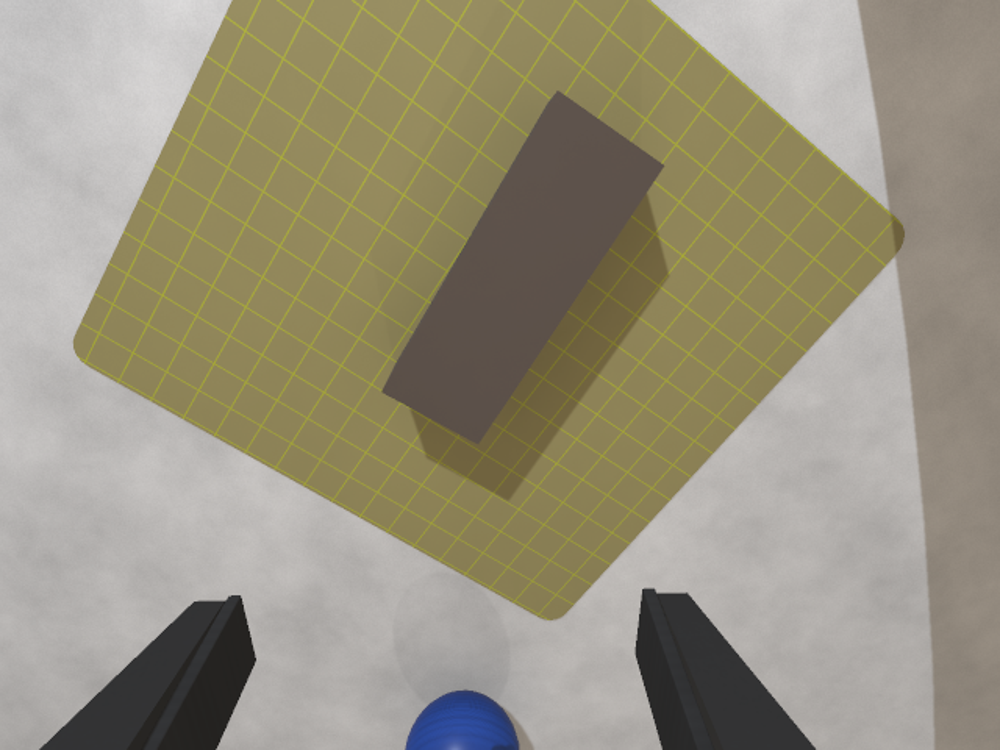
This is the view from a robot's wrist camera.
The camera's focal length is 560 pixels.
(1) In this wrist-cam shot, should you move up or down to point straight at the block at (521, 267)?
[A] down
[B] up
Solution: B
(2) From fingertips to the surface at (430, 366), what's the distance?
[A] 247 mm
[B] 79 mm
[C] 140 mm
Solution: C
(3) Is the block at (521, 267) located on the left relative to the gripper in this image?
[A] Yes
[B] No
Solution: B
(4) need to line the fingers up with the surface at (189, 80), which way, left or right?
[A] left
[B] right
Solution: A
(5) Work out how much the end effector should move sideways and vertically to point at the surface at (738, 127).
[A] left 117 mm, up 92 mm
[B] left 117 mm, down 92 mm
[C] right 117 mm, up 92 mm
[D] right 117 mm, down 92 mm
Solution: C
